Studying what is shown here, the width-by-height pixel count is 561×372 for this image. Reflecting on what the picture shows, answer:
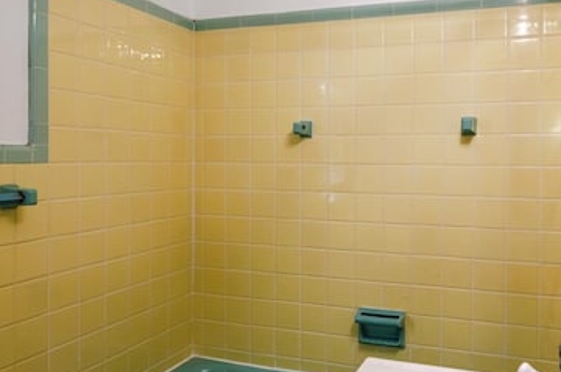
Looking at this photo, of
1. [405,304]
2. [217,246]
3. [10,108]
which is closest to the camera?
[10,108]

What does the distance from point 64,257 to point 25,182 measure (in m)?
0.27

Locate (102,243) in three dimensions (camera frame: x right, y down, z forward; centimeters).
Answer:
(-60, 19, 167)

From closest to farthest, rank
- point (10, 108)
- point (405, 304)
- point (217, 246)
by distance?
point (10, 108), point (405, 304), point (217, 246)

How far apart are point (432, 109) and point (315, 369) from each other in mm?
1142

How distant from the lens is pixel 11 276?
1.40 m

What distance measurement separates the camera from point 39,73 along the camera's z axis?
1.43 metres

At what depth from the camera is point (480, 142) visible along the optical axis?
1.54 m

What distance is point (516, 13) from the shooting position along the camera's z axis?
4.81ft

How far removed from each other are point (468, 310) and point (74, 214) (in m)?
1.40

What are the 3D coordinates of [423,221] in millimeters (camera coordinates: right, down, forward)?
(546, 135, 1652)

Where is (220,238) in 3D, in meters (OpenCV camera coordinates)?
(-0.25, 0.23, 2.03)

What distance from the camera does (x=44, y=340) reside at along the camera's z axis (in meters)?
1.50

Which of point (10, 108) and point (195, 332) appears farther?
point (195, 332)

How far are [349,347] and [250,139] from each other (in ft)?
3.10

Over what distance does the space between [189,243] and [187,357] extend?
0.50 meters

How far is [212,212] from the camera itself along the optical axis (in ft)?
6.70

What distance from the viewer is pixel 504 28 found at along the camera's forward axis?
4.88 feet

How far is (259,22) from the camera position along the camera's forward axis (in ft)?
6.20

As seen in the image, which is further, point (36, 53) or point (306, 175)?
point (306, 175)

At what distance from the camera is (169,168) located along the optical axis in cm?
195

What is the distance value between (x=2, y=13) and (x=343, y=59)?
108cm
